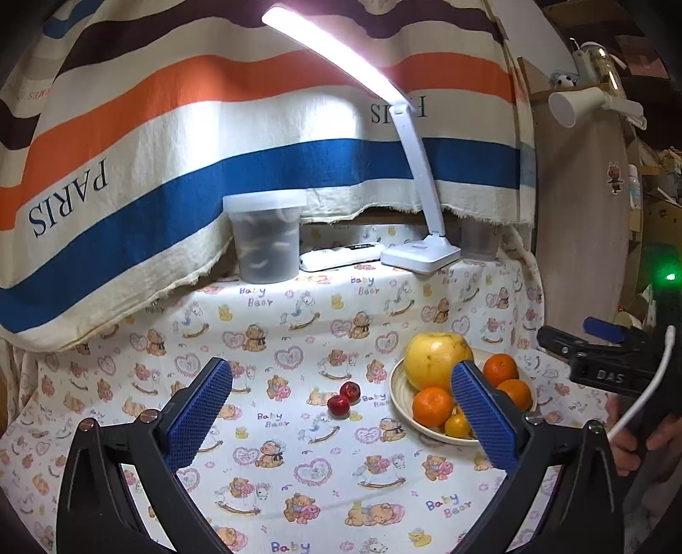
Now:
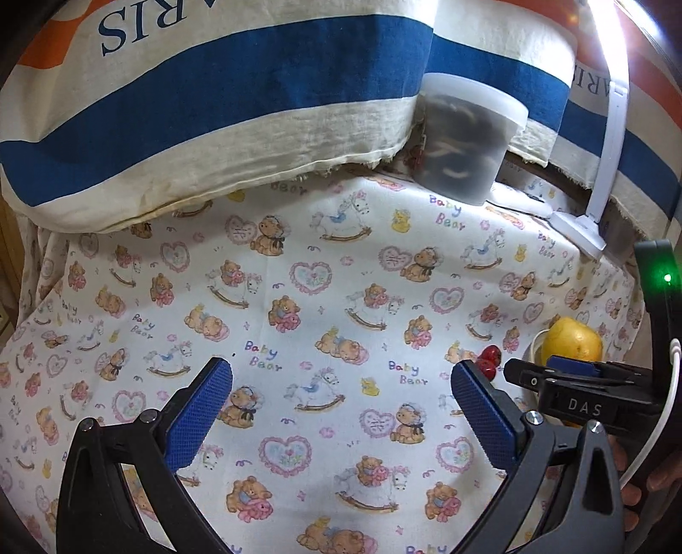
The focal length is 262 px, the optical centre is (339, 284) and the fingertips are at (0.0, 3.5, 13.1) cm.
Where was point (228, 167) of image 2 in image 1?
[115, 305]
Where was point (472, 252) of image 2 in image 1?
[288, 317]
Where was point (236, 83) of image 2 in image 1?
[106, 254]
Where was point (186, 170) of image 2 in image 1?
[95, 309]
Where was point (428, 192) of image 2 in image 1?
[241, 285]
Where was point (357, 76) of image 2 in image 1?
[161, 233]
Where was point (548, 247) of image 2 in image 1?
[367, 286]
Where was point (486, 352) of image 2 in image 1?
[342, 389]
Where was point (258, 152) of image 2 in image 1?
[126, 294]
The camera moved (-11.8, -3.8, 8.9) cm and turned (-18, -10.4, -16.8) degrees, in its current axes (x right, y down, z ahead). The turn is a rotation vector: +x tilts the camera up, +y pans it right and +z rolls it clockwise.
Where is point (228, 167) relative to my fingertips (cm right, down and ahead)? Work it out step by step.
Match in image 1: (115, 305)
Lens distortion: too large to triangulate
Depth by eye ≈ 14.0 cm
Right of the camera ≈ -6.9 cm
Down from the camera ≈ -7.2 cm
From the fingertips = (right, down, depth) - fingertips = (-6.9, -7.2, 14.0) - (0.0, 3.5, 13.1) = (-6.9, -10.7, 0.9) cm
If I closed now, would that point be between the fingertips? no
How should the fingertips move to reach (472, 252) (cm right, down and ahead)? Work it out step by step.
Match in image 1: (288, 317)
Lens distortion: too large to triangulate
Depth by eye ≈ 21.2 cm
Right of the camera ≈ 12.0 cm
Down from the camera ≈ -2.9 cm
From the fingertips = (right, down, depth) - fingertips = (12.0, -2.9, 21.2) - (0.0, 3.5, 13.1) = (12.0, -6.4, 8.1) cm
If I closed now, would that point be between the fingertips? no
